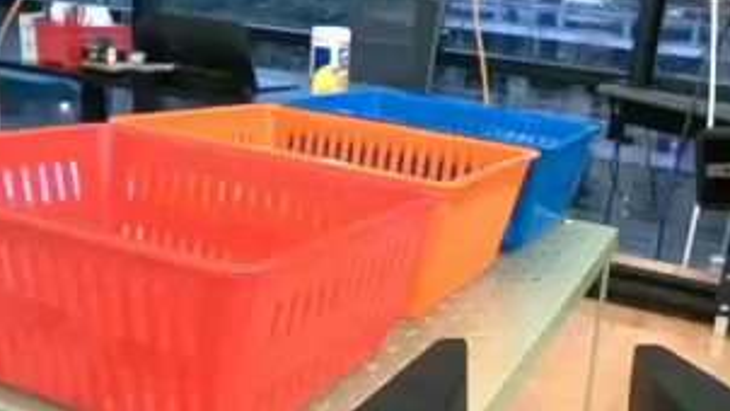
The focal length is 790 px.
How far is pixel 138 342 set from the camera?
0.669 ft

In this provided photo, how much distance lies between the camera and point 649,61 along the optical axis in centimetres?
147.5

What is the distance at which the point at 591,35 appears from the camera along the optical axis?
2.657m

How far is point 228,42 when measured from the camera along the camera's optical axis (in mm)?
2306

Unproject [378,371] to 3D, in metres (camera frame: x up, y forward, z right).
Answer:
(-0.054, 0.257, 0.005)

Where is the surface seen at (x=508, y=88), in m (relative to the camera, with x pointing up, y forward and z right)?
(0.428, 2.841, 0.533)

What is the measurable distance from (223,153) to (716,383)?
0.252m

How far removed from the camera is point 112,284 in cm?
20.2

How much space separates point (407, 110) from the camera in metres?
0.505

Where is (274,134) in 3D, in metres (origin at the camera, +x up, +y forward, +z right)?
(0.037, 0.421, -0.045)

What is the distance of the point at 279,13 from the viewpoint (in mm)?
3206

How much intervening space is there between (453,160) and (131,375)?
0.212 metres

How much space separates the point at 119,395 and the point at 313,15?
120.08 inches

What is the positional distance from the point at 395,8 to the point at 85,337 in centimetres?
277.7

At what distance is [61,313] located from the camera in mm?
215

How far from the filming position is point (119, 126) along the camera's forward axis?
0.332 meters
